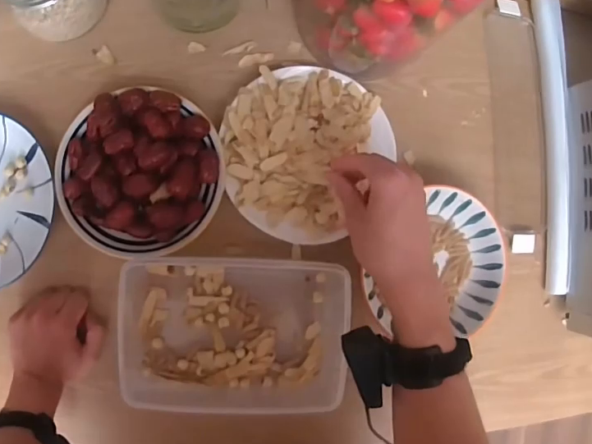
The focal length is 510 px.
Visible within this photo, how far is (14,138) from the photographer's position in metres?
0.488

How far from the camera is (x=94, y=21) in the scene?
1.587 ft

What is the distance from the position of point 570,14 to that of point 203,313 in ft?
1.994

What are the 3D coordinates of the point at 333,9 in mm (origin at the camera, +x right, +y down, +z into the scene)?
(38, -202, 450)

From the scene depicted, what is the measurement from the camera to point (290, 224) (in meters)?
0.529

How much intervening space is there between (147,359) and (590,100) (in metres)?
0.606

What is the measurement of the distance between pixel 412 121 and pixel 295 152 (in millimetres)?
153

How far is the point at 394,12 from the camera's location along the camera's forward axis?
0.386m

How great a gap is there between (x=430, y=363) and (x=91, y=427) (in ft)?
1.312

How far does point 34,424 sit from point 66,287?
0.156 meters

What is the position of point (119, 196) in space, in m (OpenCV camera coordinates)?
(-0.174, -0.026, 0.477)

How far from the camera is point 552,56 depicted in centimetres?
58.4

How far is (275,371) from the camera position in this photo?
542 millimetres

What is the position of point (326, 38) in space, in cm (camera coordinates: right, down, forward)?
(3.5, -19.9, 52.2)

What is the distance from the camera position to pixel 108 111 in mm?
466

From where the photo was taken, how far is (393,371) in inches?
15.77

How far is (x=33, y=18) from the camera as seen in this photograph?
438 millimetres
